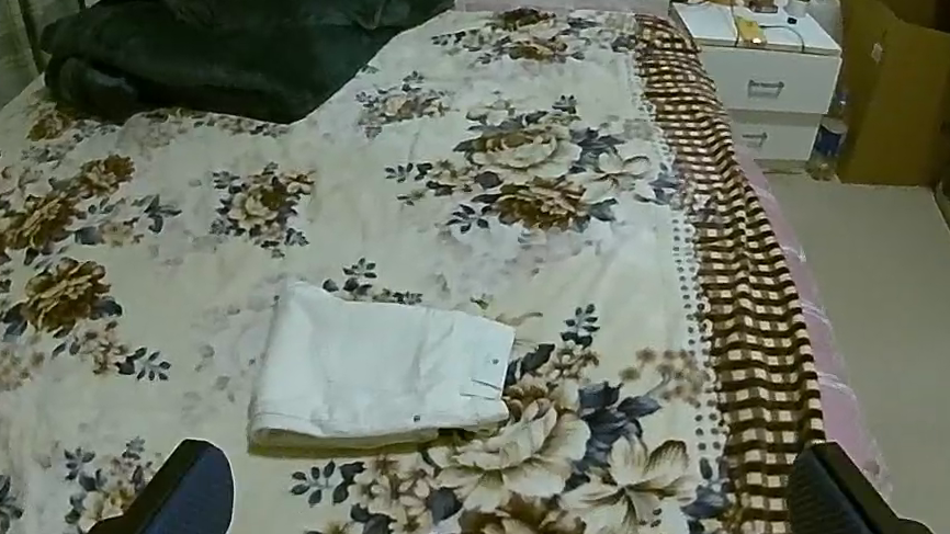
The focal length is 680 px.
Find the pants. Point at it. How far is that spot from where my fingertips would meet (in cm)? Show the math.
Where the fingertips would meet: pixel (513, 437), depth: about 12.9 cm
Pants: pixel (382, 382), depth: about 72.9 cm
Ahead = object depth - fingertip depth = 72.9 - 12.9 = 60.0 cm
Right of the fingertips: about -14.1 cm
Down from the fingertips: about 10.8 cm
Straight-line distance = sqrt(ahead^2 + right^2 + down^2) = sqrt(60.0^2 + (-14.1)^2 + 10.8^2) = 62.6 cm
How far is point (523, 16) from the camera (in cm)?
154.4
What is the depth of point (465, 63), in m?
1.365
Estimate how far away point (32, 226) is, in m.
0.959
